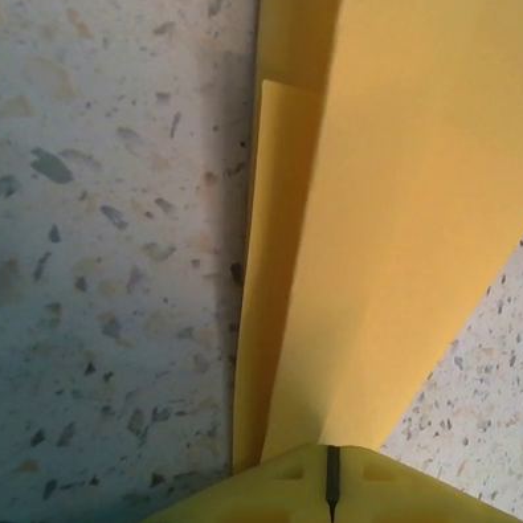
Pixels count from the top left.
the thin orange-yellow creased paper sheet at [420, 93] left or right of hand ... right
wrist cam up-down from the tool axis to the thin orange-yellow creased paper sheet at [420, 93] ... 6 centimeters up
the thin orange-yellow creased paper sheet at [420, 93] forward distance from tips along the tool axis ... 3 centimeters
